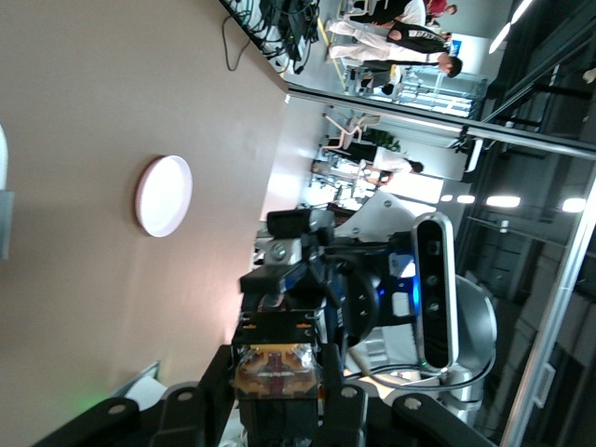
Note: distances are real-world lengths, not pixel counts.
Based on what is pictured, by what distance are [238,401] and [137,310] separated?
81.0 cm

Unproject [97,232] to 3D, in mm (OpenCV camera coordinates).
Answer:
(-372, 9, 655)

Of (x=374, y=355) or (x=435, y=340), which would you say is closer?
(x=435, y=340)

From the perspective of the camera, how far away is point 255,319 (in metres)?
0.148

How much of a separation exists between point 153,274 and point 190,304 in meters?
0.270

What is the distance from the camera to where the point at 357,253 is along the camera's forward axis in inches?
9.65

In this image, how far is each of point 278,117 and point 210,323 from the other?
0.845 meters

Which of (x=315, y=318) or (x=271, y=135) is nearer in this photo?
(x=315, y=318)

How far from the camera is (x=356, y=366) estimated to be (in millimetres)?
266

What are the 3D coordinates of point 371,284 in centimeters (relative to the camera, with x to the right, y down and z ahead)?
(4.6, 3.8, 23.8)

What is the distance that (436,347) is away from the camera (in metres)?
0.222

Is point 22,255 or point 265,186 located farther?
point 265,186

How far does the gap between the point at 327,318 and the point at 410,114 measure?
4.104ft

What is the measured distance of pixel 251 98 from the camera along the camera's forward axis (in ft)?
3.806

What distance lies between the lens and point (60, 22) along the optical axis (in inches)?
19.27

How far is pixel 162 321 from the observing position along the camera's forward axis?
3.193 feet

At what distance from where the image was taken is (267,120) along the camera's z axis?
4.444ft

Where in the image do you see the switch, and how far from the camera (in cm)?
(276, 366), 13.5 cm
